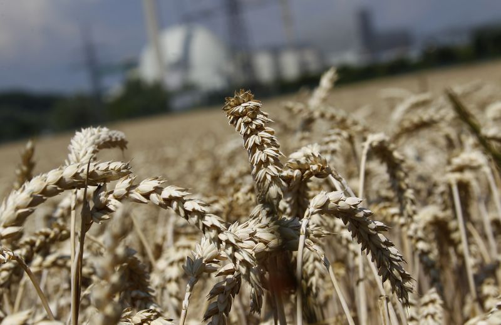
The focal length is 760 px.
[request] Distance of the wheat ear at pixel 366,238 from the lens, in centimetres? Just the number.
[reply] 49.1
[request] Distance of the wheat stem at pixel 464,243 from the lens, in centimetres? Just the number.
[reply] 68.7
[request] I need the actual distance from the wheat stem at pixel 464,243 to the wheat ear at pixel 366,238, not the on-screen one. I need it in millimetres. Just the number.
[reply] 231
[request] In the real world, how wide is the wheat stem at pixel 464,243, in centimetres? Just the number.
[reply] 0.4
